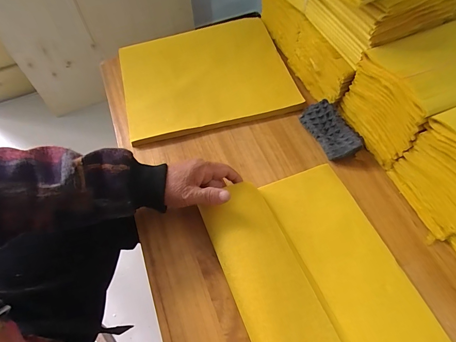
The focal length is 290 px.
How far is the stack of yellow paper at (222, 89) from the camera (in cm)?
53.7
